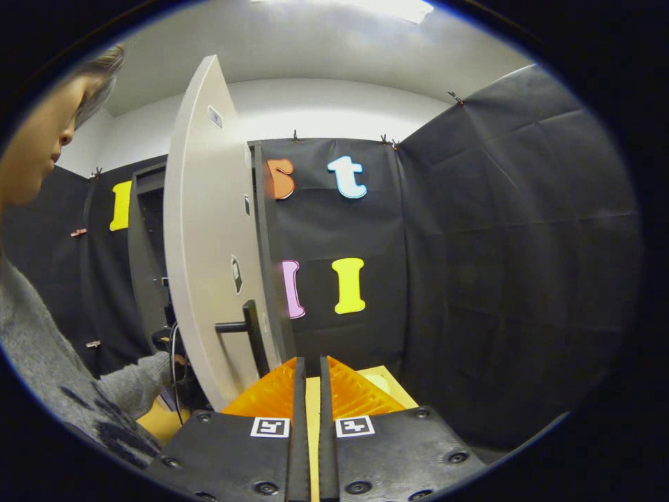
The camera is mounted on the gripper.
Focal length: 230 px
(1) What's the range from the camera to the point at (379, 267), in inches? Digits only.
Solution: 46.7
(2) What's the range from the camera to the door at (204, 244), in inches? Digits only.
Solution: 6.3
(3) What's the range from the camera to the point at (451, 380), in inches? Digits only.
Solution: 33.9
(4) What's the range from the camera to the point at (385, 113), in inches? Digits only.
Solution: 52.8
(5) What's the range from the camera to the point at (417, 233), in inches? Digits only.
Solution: 46.2
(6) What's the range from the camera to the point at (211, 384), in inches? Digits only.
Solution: 4.7
